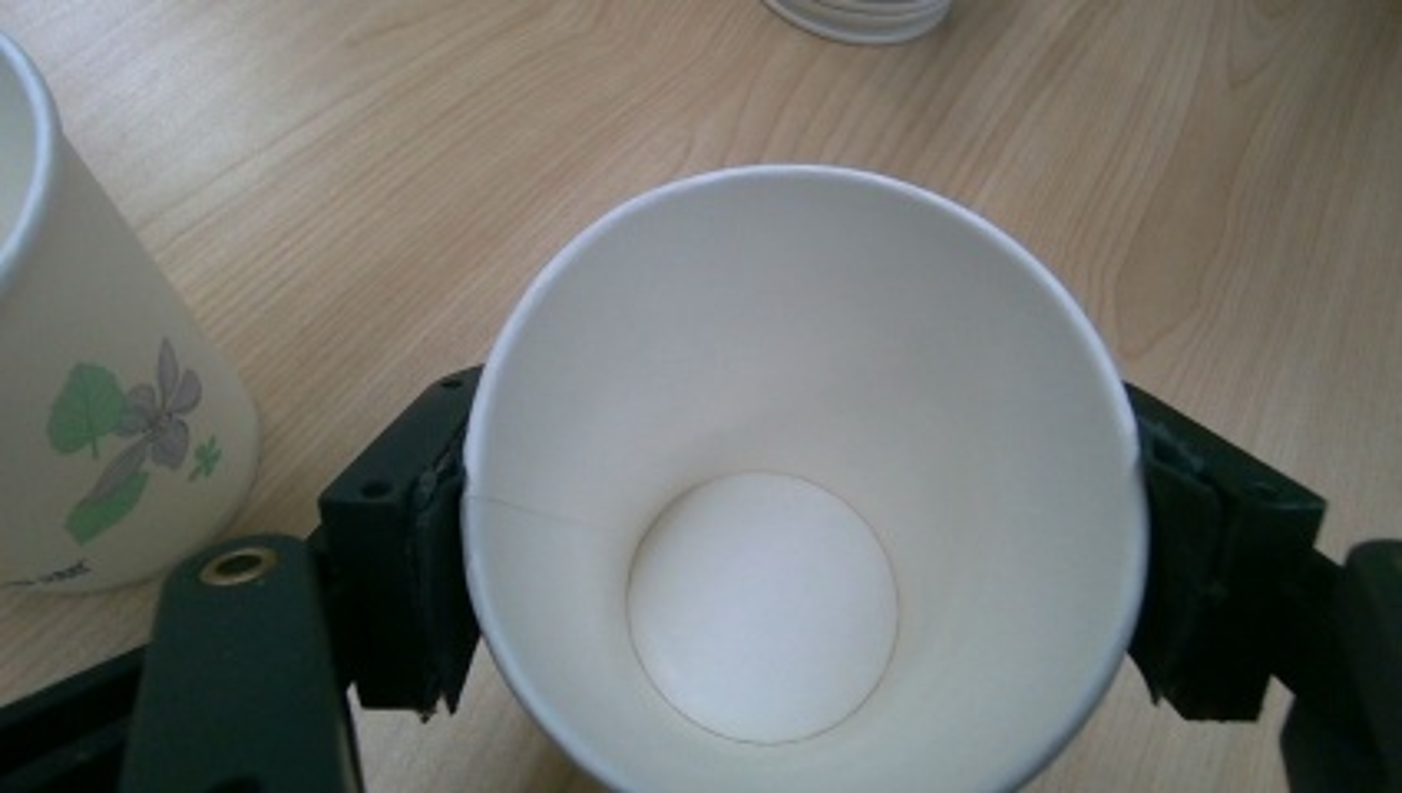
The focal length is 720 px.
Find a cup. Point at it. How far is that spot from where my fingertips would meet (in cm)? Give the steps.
Where the fingertips would meet: pixel (762, 444), depth ≈ 11.4 cm
Cup: pixel (805, 523), depth ≈ 12.8 cm
Ahead = object depth − fingertip depth = 12.8 − 11.4 = 1.4 cm
Right of the fingertips ≈ 0.9 cm
Down from the fingertips ≈ 1.5 cm
Straight-line distance = √(ahead² + right² + down²) = √(1.4² + 0.9² + 1.5²) = 2.2 cm
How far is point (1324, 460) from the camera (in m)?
0.179
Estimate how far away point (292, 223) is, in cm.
17.3
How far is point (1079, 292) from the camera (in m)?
0.193
